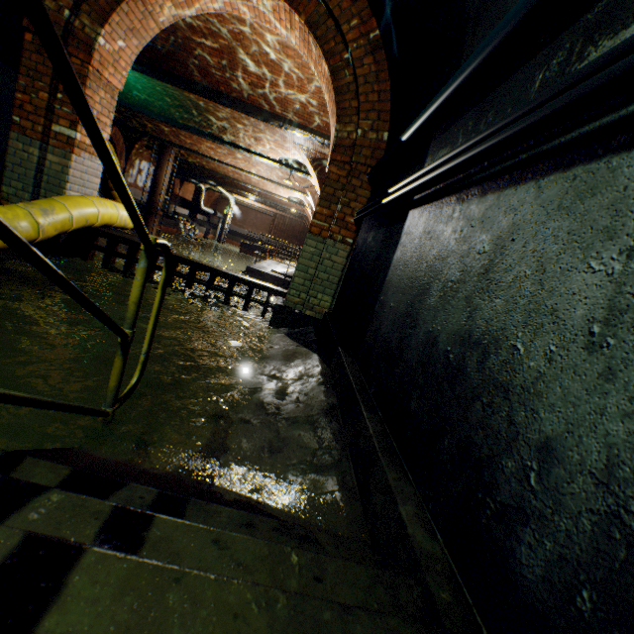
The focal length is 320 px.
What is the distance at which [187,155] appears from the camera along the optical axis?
70.3 feet

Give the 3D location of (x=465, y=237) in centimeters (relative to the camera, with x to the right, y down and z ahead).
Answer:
(68, -36, 145)

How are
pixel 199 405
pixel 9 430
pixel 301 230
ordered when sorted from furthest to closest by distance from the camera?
1. pixel 301 230
2. pixel 199 405
3. pixel 9 430

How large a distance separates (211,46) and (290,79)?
184 centimetres

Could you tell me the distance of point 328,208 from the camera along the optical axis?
441 cm

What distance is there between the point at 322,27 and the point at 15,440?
508cm

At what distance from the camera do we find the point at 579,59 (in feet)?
3.44

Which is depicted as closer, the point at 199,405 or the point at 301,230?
the point at 199,405

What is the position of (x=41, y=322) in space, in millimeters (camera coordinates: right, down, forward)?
(-2548, 50, 2928)

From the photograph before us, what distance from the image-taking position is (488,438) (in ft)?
3.05

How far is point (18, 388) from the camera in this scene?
6.61ft

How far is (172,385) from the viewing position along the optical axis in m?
2.40

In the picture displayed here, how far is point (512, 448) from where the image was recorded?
2.75 feet

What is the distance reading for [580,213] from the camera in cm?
86

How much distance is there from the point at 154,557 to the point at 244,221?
49.9 meters

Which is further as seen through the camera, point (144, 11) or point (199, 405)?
point (144, 11)

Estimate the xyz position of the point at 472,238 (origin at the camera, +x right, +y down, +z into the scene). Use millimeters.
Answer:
(676, -343, 1382)

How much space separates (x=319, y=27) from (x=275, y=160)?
10221 millimetres

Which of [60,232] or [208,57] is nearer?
[60,232]

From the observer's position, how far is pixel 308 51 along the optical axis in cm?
435

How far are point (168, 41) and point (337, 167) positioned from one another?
6427 mm

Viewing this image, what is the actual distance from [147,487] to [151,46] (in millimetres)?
10283

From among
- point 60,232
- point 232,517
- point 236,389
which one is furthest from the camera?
point 60,232
